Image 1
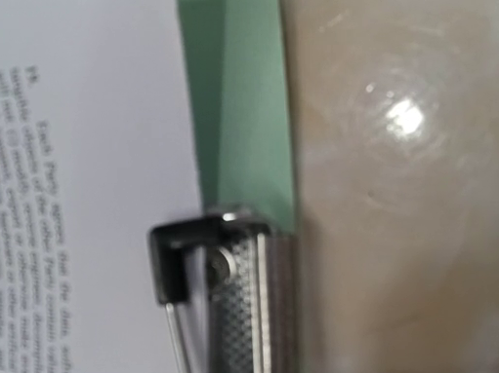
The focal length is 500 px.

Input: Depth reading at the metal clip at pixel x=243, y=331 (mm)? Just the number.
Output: 93
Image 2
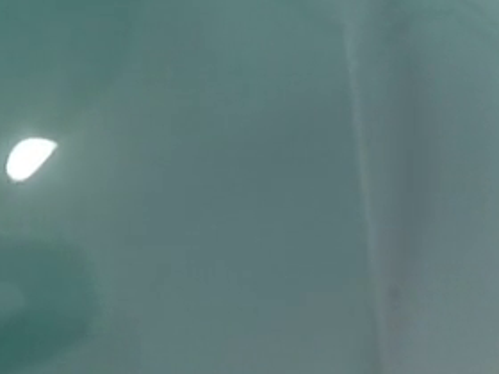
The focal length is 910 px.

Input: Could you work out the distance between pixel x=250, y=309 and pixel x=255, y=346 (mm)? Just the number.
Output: 6
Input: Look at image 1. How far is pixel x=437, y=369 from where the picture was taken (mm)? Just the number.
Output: 91
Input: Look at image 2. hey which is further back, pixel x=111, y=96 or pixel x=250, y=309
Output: pixel x=250, y=309
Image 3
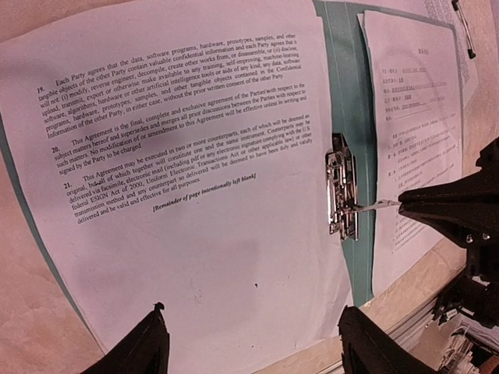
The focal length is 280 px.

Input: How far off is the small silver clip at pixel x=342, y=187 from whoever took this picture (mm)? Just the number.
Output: 211
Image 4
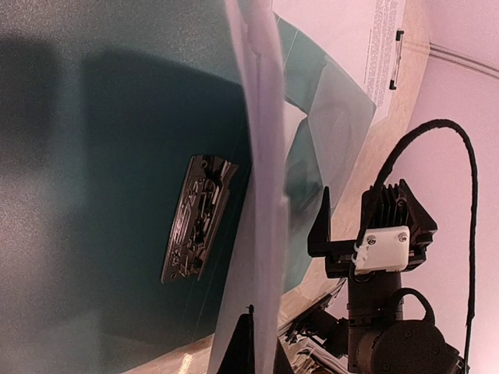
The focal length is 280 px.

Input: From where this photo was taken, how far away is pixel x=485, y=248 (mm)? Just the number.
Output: 520
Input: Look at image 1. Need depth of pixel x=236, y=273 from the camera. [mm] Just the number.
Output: 95
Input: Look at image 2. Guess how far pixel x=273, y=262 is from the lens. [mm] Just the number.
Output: 123
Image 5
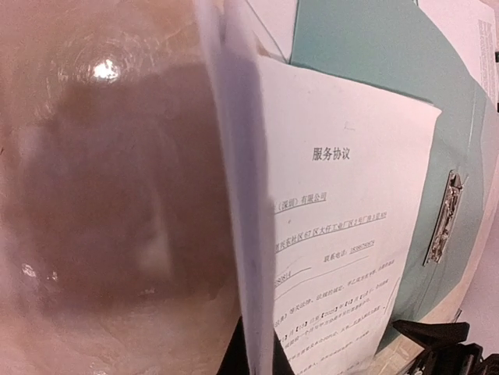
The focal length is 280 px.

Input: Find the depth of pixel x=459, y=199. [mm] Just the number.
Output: 243
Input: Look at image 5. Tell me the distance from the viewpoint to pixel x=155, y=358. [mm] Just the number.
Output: 106
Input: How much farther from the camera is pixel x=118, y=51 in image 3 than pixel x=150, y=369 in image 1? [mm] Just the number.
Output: 24
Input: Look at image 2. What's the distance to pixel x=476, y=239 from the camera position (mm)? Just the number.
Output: 156
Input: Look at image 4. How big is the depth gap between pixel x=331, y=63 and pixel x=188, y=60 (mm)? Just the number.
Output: 98
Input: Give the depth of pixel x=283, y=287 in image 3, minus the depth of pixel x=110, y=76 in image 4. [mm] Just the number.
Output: 108
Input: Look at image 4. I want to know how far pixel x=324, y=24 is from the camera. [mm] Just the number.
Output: 197
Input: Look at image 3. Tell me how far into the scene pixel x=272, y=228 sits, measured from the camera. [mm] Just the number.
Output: 194
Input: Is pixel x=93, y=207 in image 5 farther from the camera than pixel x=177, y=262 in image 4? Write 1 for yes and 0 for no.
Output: 0
